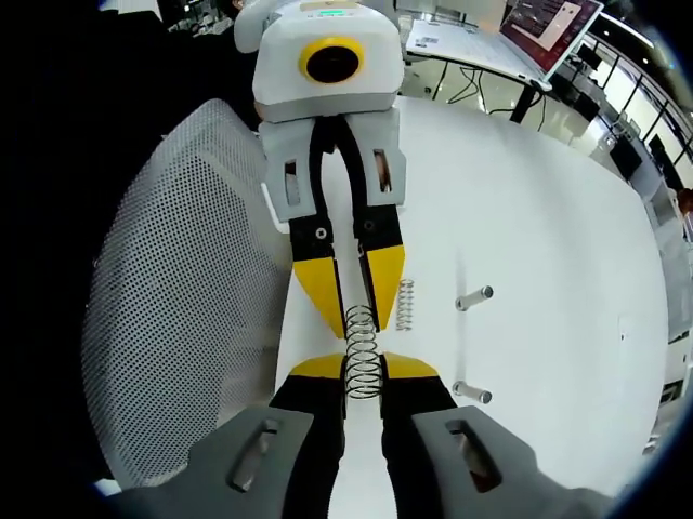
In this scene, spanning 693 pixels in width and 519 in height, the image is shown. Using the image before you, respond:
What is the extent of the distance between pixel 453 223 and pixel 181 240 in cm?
29.4

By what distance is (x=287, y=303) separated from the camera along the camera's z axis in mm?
235

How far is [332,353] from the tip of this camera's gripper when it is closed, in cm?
9.9

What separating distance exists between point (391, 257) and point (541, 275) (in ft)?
0.864

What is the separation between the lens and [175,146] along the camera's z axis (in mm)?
132

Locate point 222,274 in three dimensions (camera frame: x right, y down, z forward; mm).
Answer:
(-129, 17, 197)

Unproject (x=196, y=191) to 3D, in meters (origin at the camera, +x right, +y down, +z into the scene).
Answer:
(-0.141, -0.057, 0.163)

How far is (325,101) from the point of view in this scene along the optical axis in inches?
3.95

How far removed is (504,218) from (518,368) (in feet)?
0.651

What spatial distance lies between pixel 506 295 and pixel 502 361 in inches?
3.10

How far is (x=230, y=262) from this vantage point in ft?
0.675

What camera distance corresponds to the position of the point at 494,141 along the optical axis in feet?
1.109

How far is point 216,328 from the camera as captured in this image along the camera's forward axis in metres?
0.183

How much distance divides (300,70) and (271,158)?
53mm

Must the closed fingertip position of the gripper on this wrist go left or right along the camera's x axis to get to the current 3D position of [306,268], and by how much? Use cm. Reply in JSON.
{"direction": "left", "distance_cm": 2.9}

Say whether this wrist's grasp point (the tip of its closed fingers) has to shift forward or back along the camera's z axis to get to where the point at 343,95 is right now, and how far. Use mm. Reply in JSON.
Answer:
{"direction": "back", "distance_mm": 27}

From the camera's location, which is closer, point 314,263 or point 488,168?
point 314,263

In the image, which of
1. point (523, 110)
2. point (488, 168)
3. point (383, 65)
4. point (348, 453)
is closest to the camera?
point (383, 65)

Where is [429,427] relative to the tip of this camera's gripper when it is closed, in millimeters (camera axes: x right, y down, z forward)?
(17, -13, -76)

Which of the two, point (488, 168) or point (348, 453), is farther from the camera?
point (488, 168)

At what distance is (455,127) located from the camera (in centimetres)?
34.8

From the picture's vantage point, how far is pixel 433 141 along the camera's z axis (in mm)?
329

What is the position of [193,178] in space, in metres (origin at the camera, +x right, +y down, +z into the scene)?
(-0.143, -0.068, 0.157)

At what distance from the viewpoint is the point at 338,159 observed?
312 millimetres

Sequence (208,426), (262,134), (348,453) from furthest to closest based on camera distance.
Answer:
(348,453) > (208,426) > (262,134)

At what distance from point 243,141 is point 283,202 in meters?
0.138

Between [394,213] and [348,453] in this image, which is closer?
[394,213]
